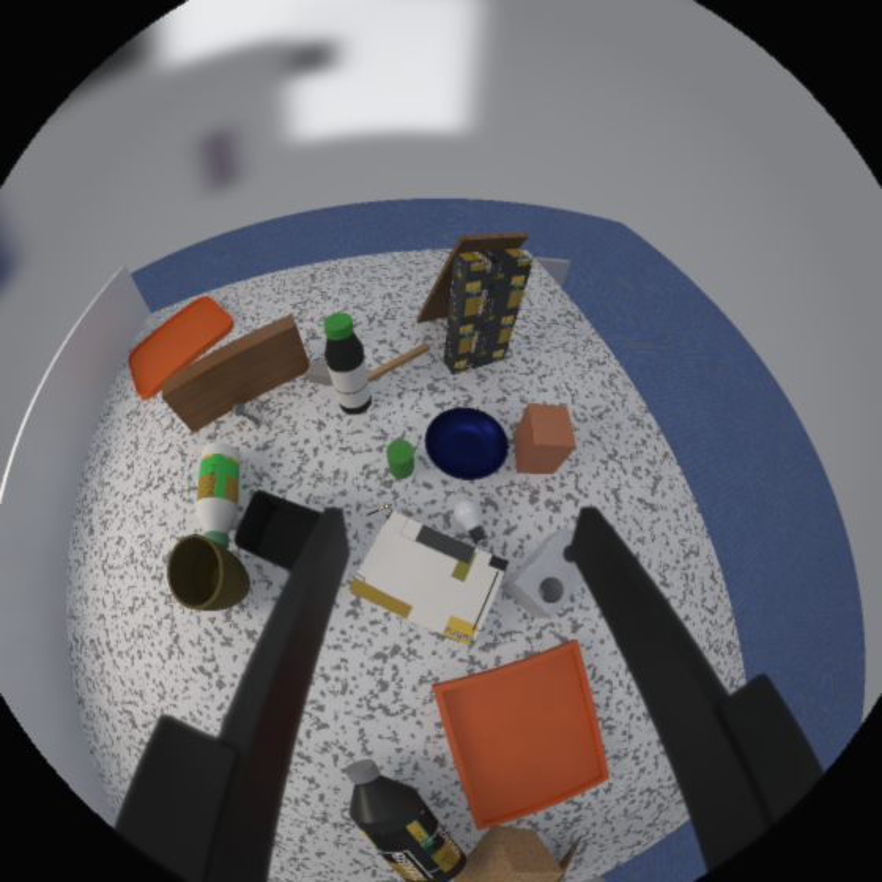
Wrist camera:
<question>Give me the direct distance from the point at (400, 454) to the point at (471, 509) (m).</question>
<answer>0.092</answer>
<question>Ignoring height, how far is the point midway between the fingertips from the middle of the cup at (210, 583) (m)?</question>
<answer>0.224</answer>
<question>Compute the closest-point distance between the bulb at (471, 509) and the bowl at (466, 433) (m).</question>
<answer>0.019</answer>
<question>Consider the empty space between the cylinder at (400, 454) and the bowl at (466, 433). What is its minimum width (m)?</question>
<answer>0.015</answer>
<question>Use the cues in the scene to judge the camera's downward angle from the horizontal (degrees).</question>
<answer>59</answer>
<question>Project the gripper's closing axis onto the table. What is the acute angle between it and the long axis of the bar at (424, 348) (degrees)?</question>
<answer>40</answer>
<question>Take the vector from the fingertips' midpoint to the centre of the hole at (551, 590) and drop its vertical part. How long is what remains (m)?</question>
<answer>0.106</answer>
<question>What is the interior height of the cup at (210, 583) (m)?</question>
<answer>0.067</answer>
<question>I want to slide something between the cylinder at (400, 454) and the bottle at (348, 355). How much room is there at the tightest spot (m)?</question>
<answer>0.080</answer>
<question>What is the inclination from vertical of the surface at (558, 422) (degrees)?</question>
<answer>90</answer>
